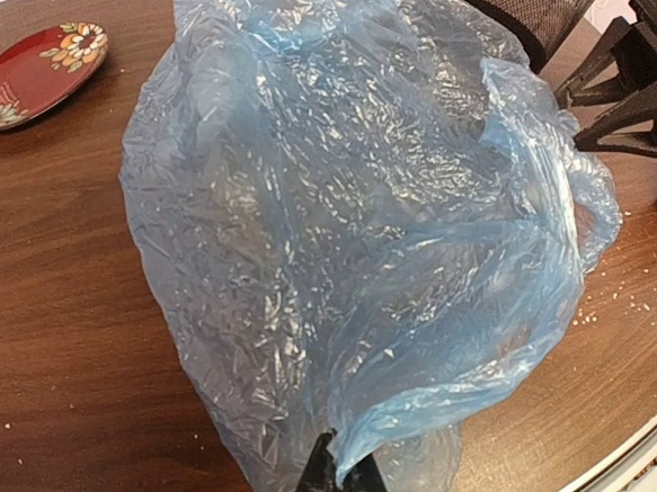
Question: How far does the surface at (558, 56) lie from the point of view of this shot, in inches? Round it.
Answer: 17 inches.

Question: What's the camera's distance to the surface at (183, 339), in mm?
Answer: 182 millimetres.

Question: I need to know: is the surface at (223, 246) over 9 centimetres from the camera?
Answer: Yes.

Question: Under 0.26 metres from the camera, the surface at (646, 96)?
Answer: Yes.

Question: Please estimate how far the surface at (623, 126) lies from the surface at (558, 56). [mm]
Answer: 370 millimetres.

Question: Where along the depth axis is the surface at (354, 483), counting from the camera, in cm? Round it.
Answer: 7 centimetres.

